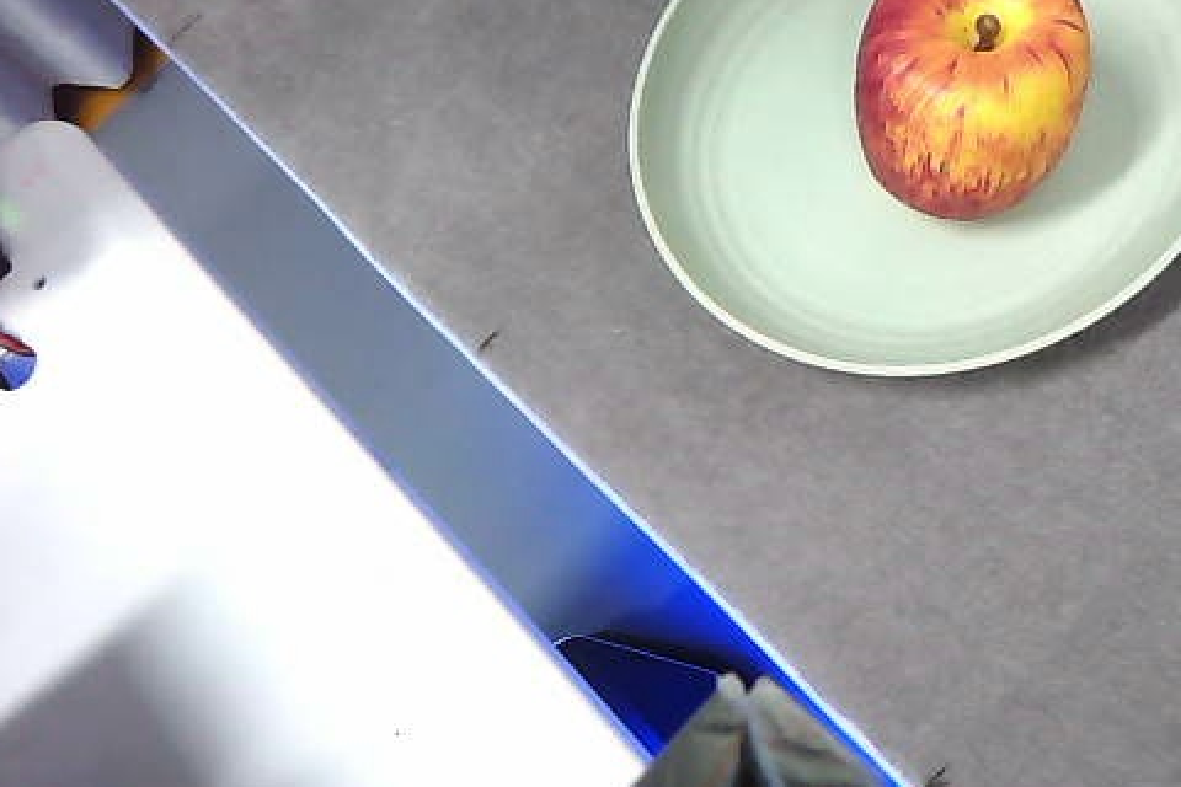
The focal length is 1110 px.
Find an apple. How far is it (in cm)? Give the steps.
Pixel: (973, 77)
Edges: (857, 81), (1088, 81)
Apparent size = 1088 − 857 = 231 px
Real size ≈ 6.6 cm
Depth = focal length × real size / apparent size = 1110 × 6.6 / 231 = 31.7 cm
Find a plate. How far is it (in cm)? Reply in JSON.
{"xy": [778, 190], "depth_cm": 39.2}
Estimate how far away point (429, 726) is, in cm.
36.1
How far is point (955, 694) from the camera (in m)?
0.332
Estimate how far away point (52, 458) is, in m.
0.424
